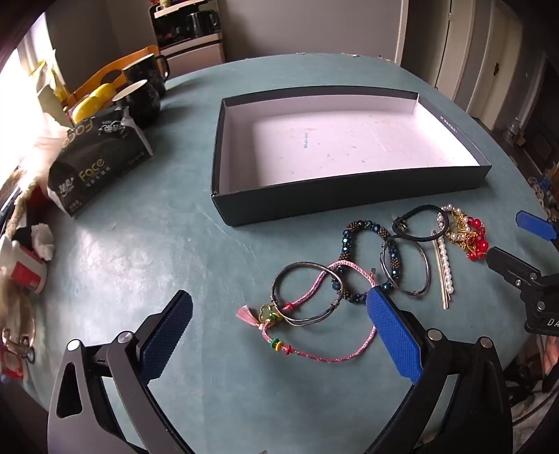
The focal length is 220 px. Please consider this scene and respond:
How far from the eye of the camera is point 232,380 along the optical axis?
11.3cm

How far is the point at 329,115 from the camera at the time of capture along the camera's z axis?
0.252m

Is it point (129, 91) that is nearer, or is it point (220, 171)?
point (220, 171)

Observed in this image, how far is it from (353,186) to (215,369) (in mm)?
162

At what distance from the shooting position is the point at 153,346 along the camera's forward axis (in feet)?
0.208

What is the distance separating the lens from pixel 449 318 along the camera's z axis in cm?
11.7

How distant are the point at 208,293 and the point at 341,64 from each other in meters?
0.574

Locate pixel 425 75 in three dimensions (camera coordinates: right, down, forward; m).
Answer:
(1.613, -1.722, 1.477)

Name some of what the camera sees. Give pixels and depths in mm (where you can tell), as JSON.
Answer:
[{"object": "pink cord bracelet", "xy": [314, 356]}, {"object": "pearl clip", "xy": [445, 276], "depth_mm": 134}, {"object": "red-and-white container", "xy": [24, 268]}, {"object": "dark open box", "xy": [223, 146]}, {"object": "dark beaded bracelet", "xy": [349, 241]}, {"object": "black hair tie", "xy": [435, 235]}]

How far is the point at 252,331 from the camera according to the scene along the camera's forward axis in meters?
0.130

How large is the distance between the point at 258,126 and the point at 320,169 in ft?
0.352

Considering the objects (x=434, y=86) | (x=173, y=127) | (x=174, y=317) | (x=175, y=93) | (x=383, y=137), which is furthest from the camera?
(x=434, y=86)

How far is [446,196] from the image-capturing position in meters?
0.176

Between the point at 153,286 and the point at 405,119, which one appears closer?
the point at 153,286

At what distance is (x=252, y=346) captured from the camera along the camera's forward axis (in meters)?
0.125

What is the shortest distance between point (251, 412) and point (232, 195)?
14.6 centimetres

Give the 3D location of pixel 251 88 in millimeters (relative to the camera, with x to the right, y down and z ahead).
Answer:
(-50, -260, 328)

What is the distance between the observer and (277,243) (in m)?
0.163
